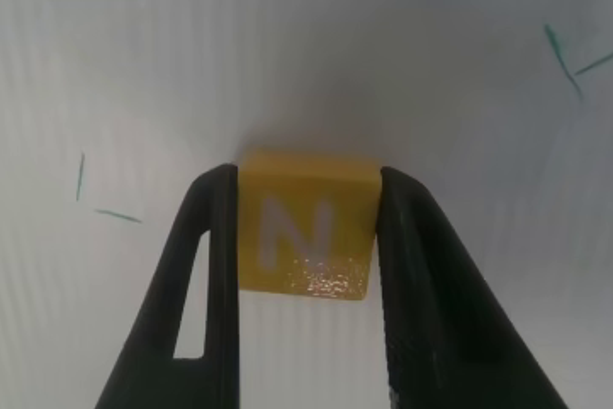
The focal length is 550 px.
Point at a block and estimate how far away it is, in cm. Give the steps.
Location: (309, 194)
Edge pixels: (298, 294), (312, 154)
Size in the image = √((312 − 298)² + (294 − 154)²) = 141 px
Real size ≈ 3.2 cm
Depth = focal length × real size / size in the image = 550 × 3.2 / 141 = 12.5 cm
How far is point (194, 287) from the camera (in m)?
0.147
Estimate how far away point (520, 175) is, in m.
0.128
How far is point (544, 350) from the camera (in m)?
0.145
